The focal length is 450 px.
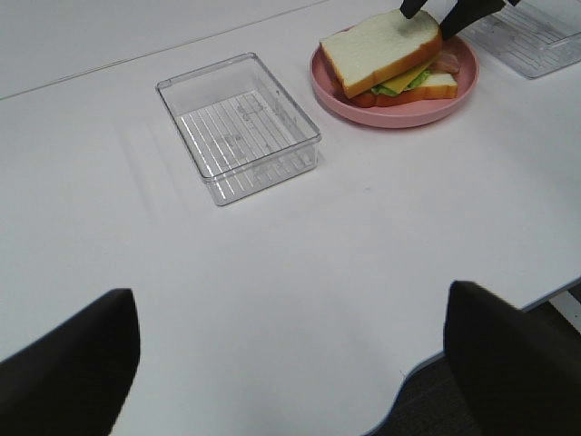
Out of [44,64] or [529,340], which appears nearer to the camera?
[529,340]

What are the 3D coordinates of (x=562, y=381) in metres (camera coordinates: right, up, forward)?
(0.045, -0.030, 0.074)

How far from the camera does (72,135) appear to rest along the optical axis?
1.869ft

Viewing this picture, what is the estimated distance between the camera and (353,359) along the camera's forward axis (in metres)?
0.358

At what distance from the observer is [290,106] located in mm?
512

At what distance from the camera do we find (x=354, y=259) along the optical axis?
16.49 inches

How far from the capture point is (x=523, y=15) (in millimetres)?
666

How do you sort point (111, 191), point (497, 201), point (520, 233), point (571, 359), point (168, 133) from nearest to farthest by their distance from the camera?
point (571, 359), point (520, 233), point (497, 201), point (111, 191), point (168, 133)

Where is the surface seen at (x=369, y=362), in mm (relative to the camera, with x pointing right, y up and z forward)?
(63, -130, 355)

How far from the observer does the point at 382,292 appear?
39.5cm

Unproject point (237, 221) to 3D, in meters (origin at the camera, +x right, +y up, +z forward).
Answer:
(-0.053, -0.024, 0.459)

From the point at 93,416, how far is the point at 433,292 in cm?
34.1

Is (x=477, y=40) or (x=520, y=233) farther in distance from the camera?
(x=477, y=40)

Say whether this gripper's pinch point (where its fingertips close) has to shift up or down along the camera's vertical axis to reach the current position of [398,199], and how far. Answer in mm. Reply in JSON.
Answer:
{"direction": "up", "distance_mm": 31}

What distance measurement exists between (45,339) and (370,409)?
29.5cm

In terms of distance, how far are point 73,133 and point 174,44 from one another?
0.723ft

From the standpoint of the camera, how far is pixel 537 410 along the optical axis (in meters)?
0.081

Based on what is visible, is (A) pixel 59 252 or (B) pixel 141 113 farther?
(B) pixel 141 113

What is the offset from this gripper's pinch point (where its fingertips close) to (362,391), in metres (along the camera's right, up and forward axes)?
(0.056, -0.115, 0.220)

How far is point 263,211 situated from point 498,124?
29.4 cm

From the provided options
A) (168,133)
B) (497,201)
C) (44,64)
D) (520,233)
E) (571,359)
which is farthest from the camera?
(44,64)

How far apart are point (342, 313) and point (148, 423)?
172mm

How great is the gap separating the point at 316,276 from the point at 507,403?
320 millimetres

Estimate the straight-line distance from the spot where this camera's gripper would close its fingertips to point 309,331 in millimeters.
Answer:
268

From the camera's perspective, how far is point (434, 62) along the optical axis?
0.559m

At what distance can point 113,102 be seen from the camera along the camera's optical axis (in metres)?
0.610

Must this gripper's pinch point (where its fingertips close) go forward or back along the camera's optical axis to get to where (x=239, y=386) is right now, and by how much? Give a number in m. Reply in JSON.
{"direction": "forward", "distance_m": 0.230}
